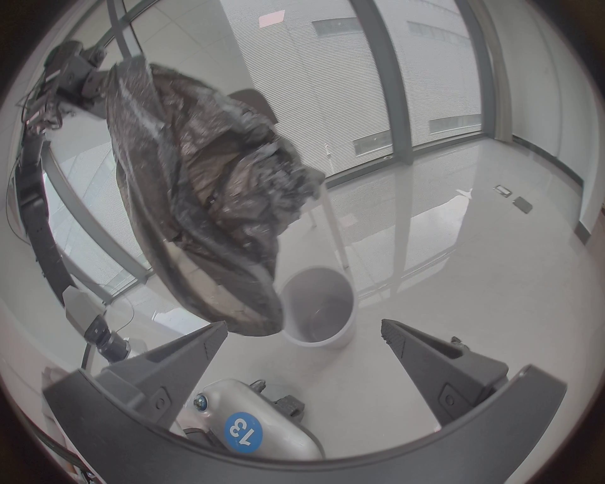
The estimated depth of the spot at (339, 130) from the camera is 103.6 cm.
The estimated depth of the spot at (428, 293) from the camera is 49.4 cm.
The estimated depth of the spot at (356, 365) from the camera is 43.6 cm.
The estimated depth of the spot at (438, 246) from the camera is 59.1 cm.
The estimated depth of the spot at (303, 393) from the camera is 42.4 cm.
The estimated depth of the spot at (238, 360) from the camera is 57.9 cm.
